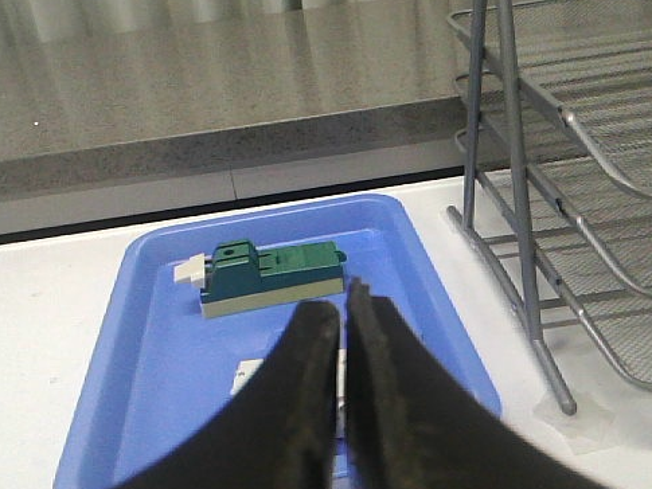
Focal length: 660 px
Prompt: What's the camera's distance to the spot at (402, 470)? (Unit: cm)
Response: approx. 7.0 centimeters

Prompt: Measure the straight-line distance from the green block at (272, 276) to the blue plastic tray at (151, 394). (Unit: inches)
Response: approx. 5.1 inches

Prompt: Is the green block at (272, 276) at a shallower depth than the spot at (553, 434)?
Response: nope

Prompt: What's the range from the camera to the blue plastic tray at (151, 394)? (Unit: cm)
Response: approx. 48.8 centimeters

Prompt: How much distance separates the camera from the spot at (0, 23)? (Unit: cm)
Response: approx. 120.5 centimeters

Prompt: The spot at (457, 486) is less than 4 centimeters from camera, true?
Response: nope

